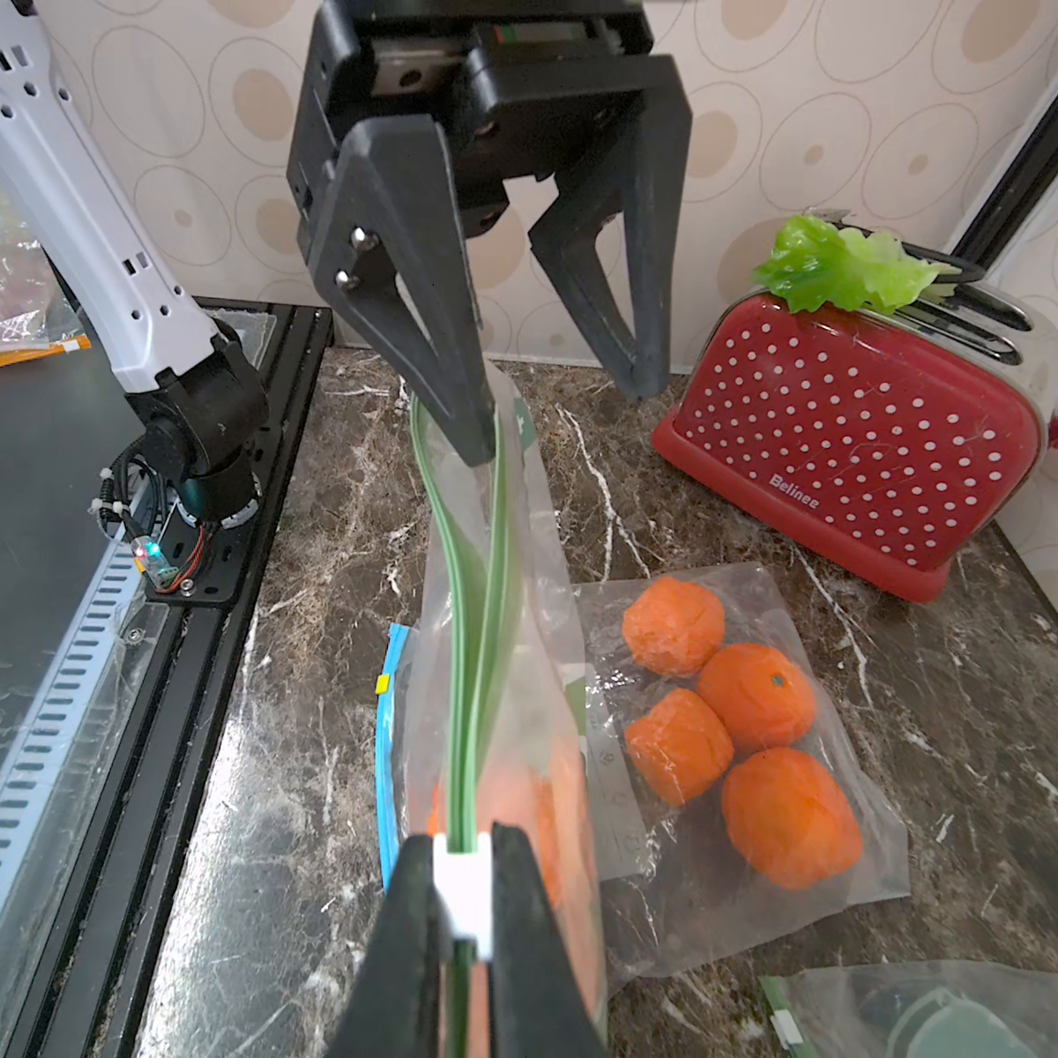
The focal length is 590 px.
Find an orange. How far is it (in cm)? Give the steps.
Position in the image: (792, 824)
Endpoints: (733, 844), (843, 793)
Span in the image = √((843 - 733)² + (844 - 793)²) = 121 px
True span ≈ 7.1 cm
Distance from the camera = focal length × true span / span in the image = 590 × 7.1 / 121 = 34.6 cm
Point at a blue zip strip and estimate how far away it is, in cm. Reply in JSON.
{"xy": [398, 629], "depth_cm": 47.1}
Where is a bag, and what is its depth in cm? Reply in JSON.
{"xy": [691, 905], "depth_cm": 37.2}
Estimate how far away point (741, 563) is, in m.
0.538
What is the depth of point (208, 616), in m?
0.470
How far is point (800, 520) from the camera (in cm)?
53.6
